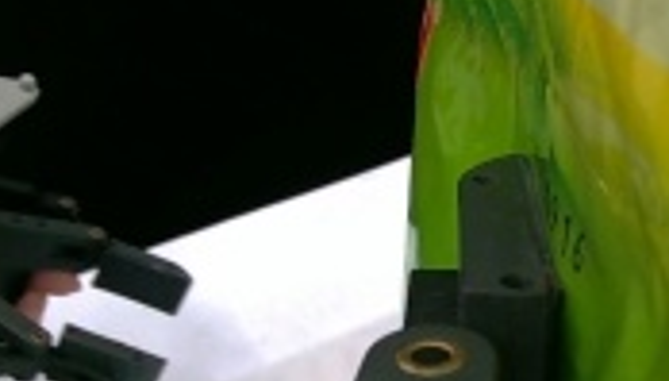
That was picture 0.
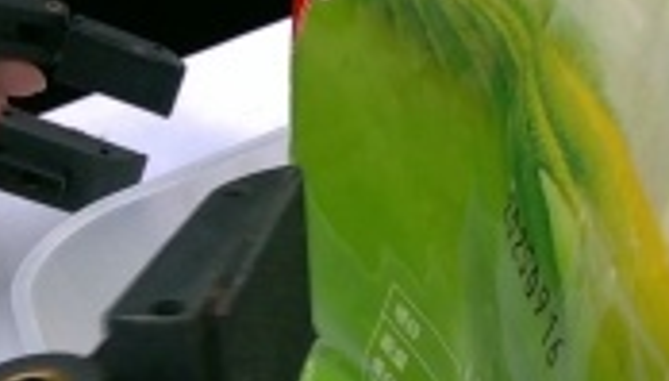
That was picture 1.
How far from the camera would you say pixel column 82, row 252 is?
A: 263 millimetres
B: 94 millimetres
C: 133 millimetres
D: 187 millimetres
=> D
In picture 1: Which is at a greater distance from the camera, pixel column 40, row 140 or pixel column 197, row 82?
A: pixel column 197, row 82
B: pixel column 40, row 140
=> A
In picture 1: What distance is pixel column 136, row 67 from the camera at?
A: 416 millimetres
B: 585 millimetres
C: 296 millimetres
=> C
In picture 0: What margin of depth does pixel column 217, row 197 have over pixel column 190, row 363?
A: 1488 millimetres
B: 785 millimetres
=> B
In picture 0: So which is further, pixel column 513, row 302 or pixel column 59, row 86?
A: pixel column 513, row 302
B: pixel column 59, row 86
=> B
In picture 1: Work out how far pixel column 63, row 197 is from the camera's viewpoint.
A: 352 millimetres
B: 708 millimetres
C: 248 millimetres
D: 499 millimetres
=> C
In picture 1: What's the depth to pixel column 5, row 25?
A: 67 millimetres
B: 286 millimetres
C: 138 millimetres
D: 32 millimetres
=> B
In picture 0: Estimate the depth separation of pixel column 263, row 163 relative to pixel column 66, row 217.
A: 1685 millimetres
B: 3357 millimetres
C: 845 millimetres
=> C
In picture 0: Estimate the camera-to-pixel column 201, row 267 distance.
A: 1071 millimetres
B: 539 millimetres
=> B
